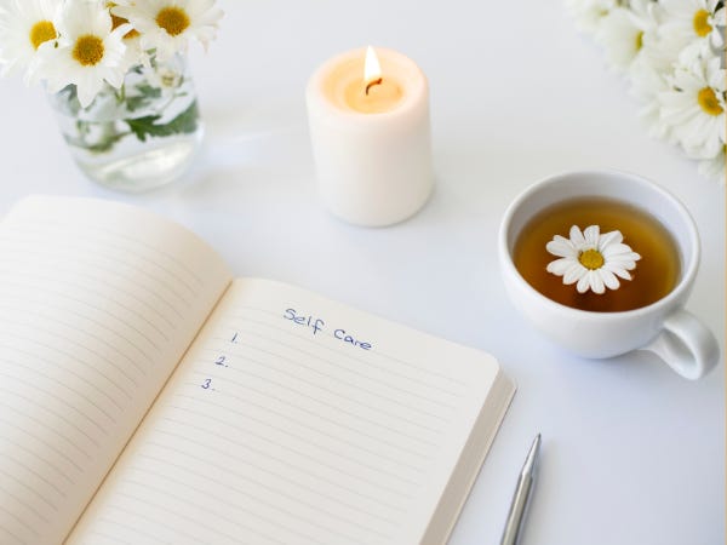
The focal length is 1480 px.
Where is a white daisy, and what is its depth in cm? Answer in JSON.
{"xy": [591, 259], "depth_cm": 70.5}
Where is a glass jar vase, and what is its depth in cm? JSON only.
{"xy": [135, 126], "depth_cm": 78.5}
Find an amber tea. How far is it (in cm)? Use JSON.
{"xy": [607, 219], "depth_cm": 73.0}
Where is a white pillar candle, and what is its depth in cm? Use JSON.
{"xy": [371, 137], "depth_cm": 74.8}
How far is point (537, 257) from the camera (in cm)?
72.2
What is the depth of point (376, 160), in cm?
75.8
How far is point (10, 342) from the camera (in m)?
0.713
